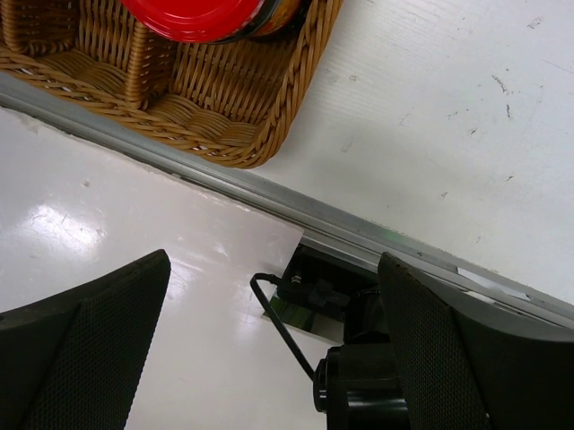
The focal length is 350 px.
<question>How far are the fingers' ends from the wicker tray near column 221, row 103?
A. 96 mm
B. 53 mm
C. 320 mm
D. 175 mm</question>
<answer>D. 175 mm</answer>
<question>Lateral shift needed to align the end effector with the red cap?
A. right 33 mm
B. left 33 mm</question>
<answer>B. left 33 mm</answer>
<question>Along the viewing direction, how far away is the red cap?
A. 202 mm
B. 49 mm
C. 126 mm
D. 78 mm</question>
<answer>C. 126 mm</answer>
